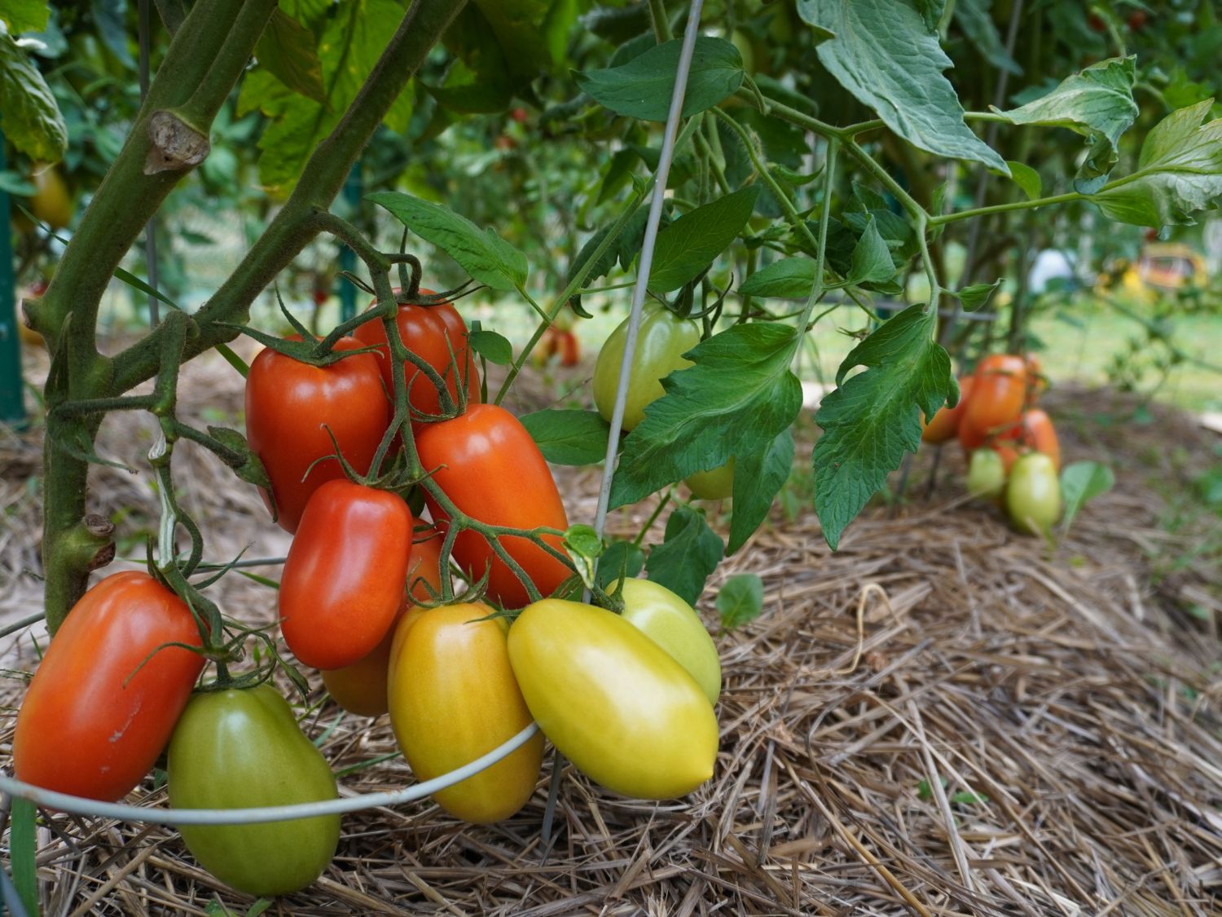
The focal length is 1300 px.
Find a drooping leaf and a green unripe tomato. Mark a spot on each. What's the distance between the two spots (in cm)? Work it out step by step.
Drooping leaf: pixel (877, 415), depth ~ 43.2 cm
Green unripe tomato: pixel (244, 778), depth ~ 40.8 cm
Gap across the image ~ 23.4 cm
Depth gap = 43.2 - 40.8 = 2.4 cm
Total distance = sqrt(gap across the image**2 + depth gap**2) = sqrt(23.4**2 + 2.4**2) = 23.5 cm
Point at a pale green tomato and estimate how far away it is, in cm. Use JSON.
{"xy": [613, 699], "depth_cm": 39.0}
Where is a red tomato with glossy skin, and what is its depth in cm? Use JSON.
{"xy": [107, 689], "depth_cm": 38.8}
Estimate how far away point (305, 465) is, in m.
0.436
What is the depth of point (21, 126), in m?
0.556
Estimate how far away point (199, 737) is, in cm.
41.0
